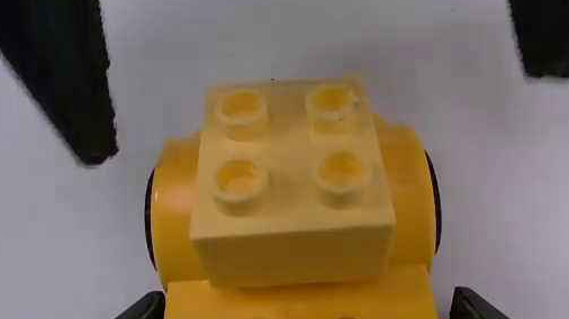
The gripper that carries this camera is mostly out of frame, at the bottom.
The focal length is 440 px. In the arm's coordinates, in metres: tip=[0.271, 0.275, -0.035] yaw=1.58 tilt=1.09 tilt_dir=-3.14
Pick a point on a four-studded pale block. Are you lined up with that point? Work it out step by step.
Four-studded pale block: pixel (292, 184)
Where the gripper would land, going straight down: (311, 316)
Offset right in the picture: about -0.003 m
Offset up in the picture: about 0.013 m
Picture right, in the arm's axes = (cos(yaw), sin(yaw)) = (cos(1.58), sin(1.58)) = (-0.009, 1.000)
Picture up, in the arm's axes = (-sin(yaw), cos(yaw)) = (-1.000, -0.009)
Move = offset right * picture right + offset up * picture up = -0.003 * (-0.009, 1.000) + 0.013 * (-1.000, -0.009) = (-0.013, -0.003) m
Goal = tip + move = (0.271, 0.275) + (-0.013, -0.003) = (0.258, 0.272) m
Distance to move = sqrt((-0.013)^2 + (-0.003)^2) = 0.013 m
Lined up (within 0.02 m)? 0.013 < 0.02, so yes
